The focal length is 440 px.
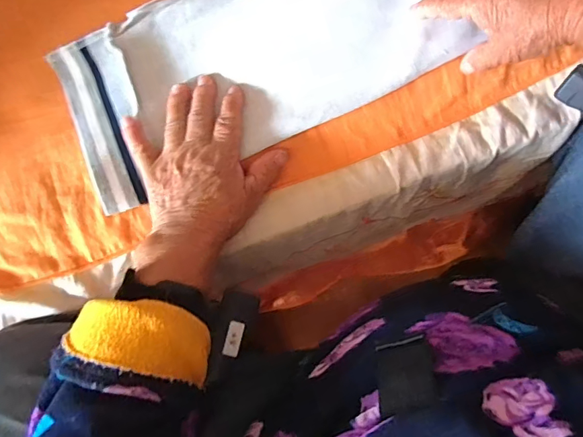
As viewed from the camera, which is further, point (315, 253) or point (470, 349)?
point (315, 253)

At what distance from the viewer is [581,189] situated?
34.2cm

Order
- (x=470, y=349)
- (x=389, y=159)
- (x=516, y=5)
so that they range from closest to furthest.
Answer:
1. (x=470, y=349)
2. (x=516, y=5)
3. (x=389, y=159)

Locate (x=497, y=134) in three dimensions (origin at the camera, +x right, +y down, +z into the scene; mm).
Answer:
(188, -77, 375)

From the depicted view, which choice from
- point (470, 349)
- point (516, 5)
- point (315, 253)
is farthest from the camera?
point (315, 253)

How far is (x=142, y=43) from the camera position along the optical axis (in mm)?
407

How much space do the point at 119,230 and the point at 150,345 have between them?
0.150 meters

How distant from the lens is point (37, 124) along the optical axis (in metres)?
0.426

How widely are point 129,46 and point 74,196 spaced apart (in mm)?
144

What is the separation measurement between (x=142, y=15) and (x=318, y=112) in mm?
184

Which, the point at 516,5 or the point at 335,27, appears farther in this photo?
the point at 335,27

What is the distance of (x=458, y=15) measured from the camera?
335 millimetres

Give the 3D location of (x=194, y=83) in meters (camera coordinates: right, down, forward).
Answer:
(-0.089, -0.128, 0.414)

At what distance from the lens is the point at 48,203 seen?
0.415 metres

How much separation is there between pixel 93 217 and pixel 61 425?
0.603 ft

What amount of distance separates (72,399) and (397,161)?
0.954ft

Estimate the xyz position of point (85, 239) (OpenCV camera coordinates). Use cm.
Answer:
(-17.8, 1.5, 41.2)

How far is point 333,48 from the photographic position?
0.394 meters

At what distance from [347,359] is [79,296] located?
0.244 m

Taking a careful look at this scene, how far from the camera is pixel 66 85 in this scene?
419 mm

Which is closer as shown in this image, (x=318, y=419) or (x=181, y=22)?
(x=318, y=419)

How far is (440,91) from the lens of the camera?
39.1cm

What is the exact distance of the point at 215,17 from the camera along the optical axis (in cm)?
40.8
